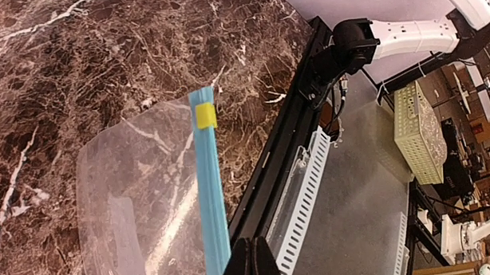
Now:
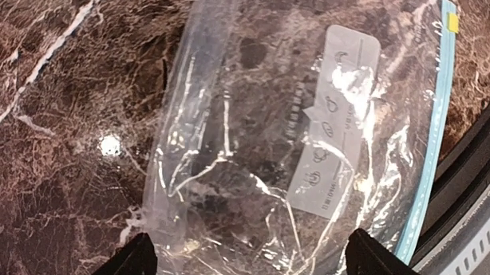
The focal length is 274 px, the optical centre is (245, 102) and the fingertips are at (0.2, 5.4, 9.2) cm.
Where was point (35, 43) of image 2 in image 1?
out of view
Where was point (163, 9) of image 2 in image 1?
[43, 220]
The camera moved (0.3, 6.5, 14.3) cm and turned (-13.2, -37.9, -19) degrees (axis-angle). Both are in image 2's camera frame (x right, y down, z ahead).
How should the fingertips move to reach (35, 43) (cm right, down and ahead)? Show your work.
Match in image 1: out of view, so can't triangulate
Depth by eye ~ 13.8 cm
Right of the camera ~ -13.6 cm
Down from the camera ~ -3.8 cm
Offset = (right, down, depth) - fingertips = (-13.6, -3.8, 13.8) - (0.2, 5.4, 9.2) = (-13.8, -9.2, 4.6) cm
Between the fingers? no
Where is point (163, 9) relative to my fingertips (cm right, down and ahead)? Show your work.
Match in image 1: (43, 220)
Lens distortion: too large to triangulate
Depth by eye ~ 14.6 cm
Right of the camera ~ -4.7 cm
Down from the camera ~ -5.3 cm
Offset = (right, down, depth) - fingertips = (-4.7, -5.3, 14.6) - (0.2, 5.4, 9.2) = (-4.9, -10.7, 5.4) cm
Between the fingers? no
